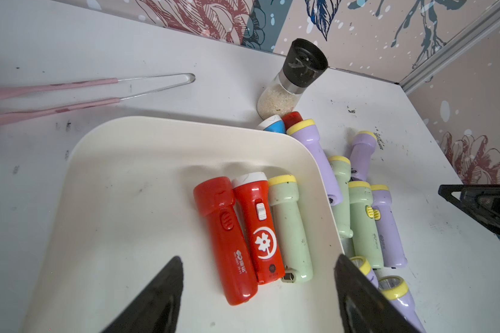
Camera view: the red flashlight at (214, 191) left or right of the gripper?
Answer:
left
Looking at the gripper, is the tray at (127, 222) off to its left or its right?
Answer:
left
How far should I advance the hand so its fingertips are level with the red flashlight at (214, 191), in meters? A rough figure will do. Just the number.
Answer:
0.12
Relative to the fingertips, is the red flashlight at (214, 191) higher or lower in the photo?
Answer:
Higher
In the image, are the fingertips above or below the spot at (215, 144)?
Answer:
Below
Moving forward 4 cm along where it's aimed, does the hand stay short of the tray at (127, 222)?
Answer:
Yes
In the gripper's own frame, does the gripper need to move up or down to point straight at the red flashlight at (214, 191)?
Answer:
down
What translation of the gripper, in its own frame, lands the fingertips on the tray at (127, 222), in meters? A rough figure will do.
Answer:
left by 0.14, then down by 0.07, then forward by 0.10
